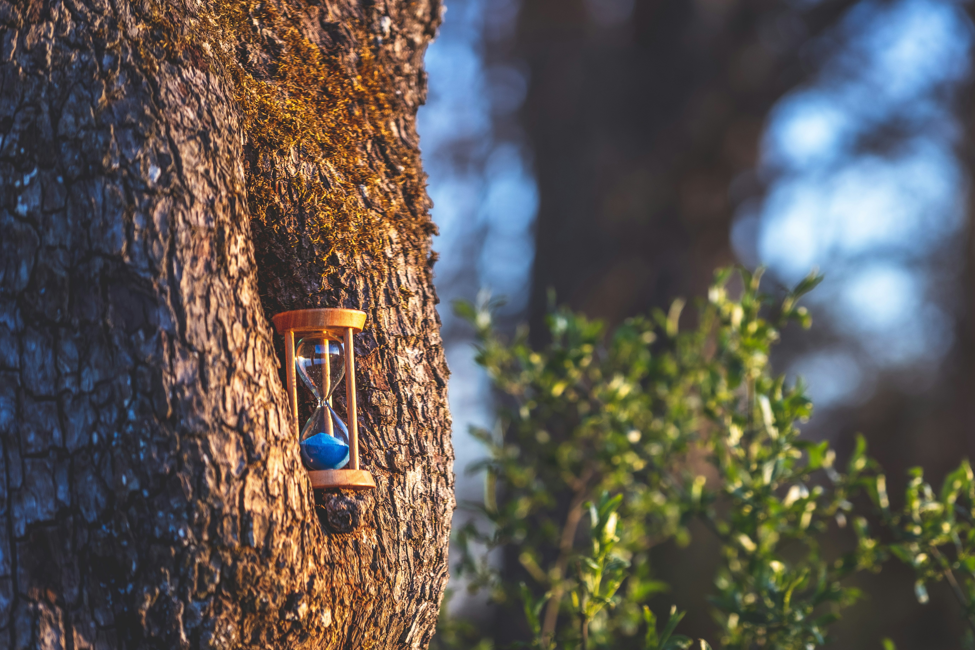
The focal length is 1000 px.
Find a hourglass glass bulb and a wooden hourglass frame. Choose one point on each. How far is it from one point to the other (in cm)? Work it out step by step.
Hourglass glass bulb: pixel (324, 419), depth: about 51.2 cm
Wooden hourglass frame: pixel (343, 335), depth: about 51.5 cm
Difference in the image plane: about 4.4 cm
Depth difference = 51.5 - 51.2 = 0.3 cm
Distance = sqrt(difference in the image plane^2 + depth difference^2) = sqrt(4.4^2 + 0.3^2) = 4.4 cm
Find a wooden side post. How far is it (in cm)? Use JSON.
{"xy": [351, 400], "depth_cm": 50.7}
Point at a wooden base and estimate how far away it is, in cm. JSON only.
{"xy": [341, 480], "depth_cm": 48.4}
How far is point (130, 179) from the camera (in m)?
0.44
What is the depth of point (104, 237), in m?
0.44
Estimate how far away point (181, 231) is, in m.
0.45
